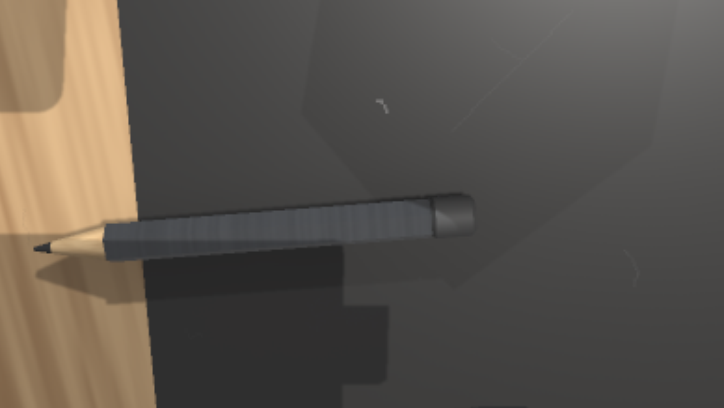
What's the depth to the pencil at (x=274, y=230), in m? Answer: 0.200
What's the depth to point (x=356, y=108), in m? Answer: 0.200
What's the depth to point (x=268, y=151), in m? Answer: 0.203
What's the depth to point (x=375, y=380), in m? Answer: 0.224
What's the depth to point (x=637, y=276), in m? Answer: 0.216
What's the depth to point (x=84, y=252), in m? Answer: 0.202
